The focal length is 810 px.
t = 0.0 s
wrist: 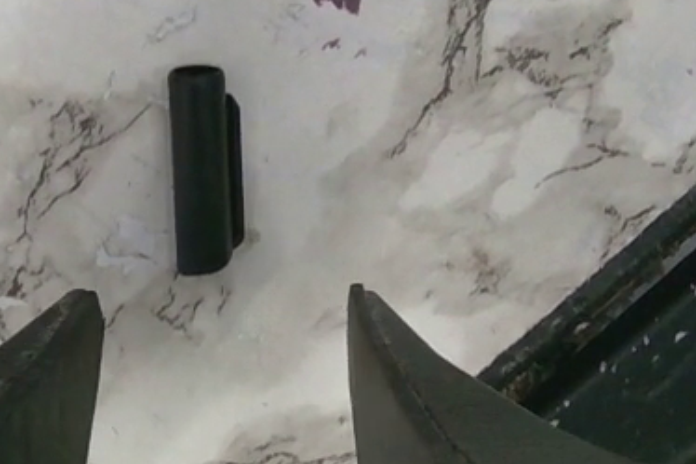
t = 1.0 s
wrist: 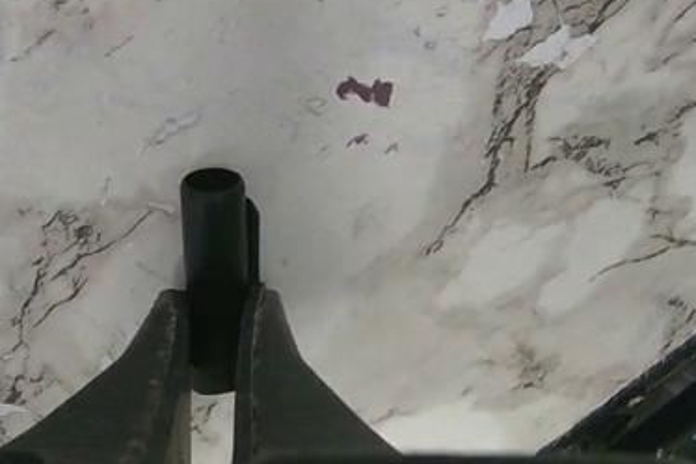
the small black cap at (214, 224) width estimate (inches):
0.5
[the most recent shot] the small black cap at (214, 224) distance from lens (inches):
5.4
